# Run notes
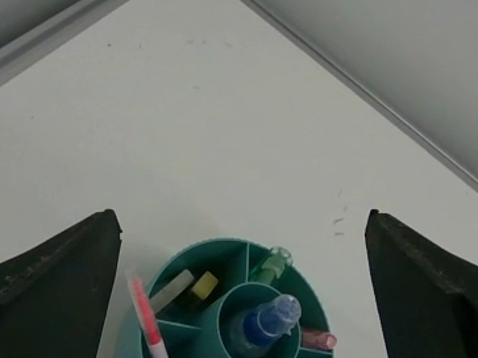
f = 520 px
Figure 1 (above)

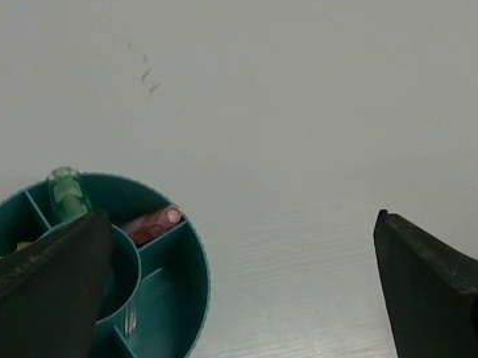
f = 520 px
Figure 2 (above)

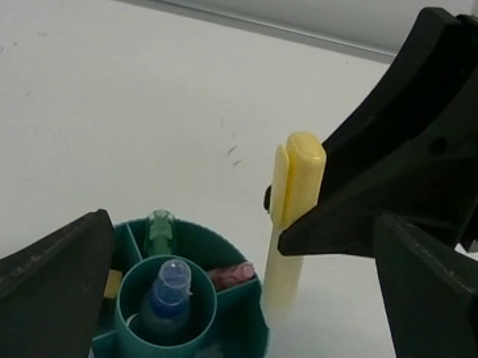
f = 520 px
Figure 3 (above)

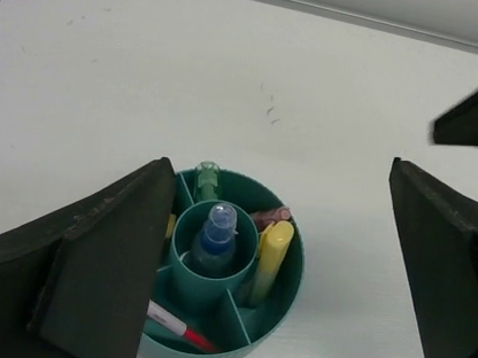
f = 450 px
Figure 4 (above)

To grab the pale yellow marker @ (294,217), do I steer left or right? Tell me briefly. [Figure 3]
Should be right.
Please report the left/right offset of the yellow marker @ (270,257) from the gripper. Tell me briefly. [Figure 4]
That's 1.5 cm to the left.
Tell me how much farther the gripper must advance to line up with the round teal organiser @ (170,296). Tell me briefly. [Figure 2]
Approx. 8.3 cm.
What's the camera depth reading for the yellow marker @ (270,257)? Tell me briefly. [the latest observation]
Its depth is about 32.4 cm.
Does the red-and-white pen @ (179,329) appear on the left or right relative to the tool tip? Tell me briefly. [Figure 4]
Looks like left.
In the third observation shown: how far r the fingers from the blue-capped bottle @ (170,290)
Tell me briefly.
It measures 15.8 cm.
